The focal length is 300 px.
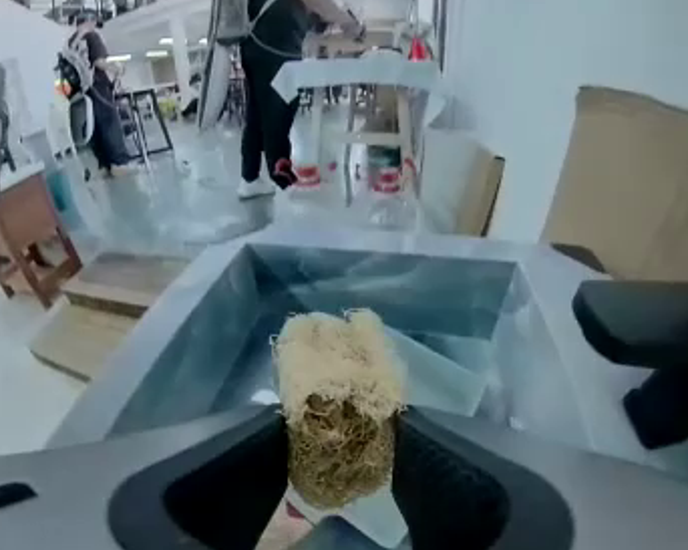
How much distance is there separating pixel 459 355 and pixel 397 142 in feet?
3.616

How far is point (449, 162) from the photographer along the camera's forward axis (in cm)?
104.0

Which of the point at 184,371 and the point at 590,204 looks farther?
the point at 590,204

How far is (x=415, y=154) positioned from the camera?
1.203 meters

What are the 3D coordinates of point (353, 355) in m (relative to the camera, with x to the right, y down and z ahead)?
(0.003, 0.031, 0.113)

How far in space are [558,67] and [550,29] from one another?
0.364ft

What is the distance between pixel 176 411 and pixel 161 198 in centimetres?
244.6

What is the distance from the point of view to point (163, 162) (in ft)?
9.652

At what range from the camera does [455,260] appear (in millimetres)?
341

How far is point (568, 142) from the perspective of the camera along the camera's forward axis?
17.45 inches

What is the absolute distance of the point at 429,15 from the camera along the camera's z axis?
13.069ft

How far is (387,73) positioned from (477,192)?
1.876ft

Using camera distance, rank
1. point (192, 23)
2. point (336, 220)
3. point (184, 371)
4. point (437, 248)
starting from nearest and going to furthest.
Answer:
point (184, 371)
point (437, 248)
point (336, 220)
point (192, 23)

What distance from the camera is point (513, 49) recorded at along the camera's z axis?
666 millimetres

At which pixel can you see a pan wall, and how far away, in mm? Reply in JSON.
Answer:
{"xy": [465, 355], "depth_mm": 386}

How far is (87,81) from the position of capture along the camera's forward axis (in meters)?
1.873

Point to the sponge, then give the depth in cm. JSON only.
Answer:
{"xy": [336, 403], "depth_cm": 10.2}

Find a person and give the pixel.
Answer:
(280,51)

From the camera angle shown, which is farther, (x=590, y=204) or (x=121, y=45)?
(x=121, y=45)

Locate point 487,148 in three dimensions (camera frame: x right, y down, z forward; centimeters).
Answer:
(50.3, -43.9, 94.3)
